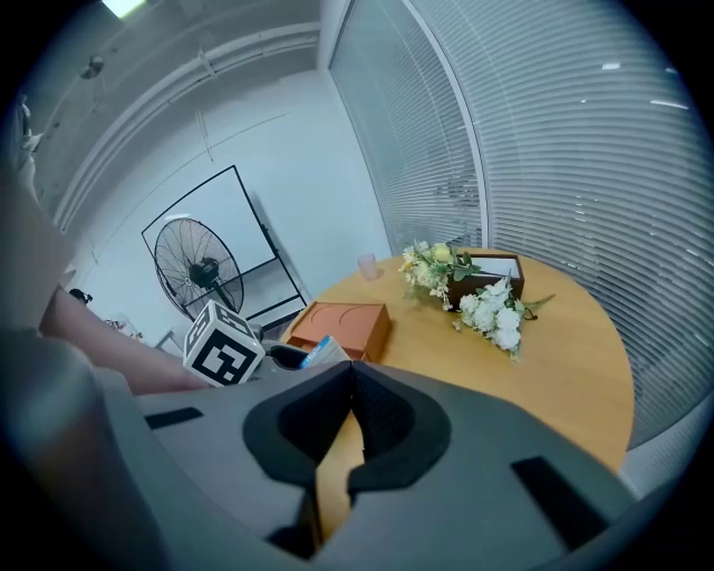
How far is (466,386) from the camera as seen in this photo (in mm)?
258

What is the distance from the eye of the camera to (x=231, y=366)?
0.468 ft

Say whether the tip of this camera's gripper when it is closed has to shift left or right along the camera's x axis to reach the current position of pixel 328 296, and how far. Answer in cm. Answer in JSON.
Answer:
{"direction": "left", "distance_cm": 11.3}

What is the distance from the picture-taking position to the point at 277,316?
2038mm

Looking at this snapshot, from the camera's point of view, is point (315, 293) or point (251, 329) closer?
point (251, 329)

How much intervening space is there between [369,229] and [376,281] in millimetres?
1290

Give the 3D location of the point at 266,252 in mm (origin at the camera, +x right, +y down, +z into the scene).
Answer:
(-858, -276, 1486)

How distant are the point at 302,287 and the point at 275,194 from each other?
1.078 m

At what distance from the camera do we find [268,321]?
203.9 centimetres

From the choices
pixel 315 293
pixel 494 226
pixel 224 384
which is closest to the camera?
pixel 224 384

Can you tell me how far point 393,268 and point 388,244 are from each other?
1219 millimetres

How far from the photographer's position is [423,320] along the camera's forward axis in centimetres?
44.2

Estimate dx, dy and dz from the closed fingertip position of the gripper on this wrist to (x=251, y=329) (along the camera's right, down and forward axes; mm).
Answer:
(-138, 14, 102)

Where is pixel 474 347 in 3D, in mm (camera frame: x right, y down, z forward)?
(265, 148, 318)

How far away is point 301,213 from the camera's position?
1640 millimetres

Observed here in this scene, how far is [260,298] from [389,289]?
5.779 ft

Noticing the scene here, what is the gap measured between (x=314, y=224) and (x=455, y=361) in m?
1.732

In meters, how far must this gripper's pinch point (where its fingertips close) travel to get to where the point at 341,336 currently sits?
0.300

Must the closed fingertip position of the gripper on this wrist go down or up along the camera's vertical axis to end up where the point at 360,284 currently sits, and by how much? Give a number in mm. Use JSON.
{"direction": "up", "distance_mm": 38}

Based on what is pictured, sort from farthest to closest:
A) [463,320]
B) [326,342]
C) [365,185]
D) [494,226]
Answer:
1. [365,185]
2. [494,226]
3. [463,320]
4. [326,342]

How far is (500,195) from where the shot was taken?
1.710ft

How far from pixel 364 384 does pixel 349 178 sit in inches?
73.48

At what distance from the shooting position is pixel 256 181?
1412 millimetres

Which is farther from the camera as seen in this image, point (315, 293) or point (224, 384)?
point (315, 293)

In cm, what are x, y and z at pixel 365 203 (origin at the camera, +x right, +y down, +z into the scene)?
(10.0, -84.1, 172.0)

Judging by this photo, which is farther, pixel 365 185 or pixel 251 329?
pixel 365 185

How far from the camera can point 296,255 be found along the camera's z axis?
5.946ft
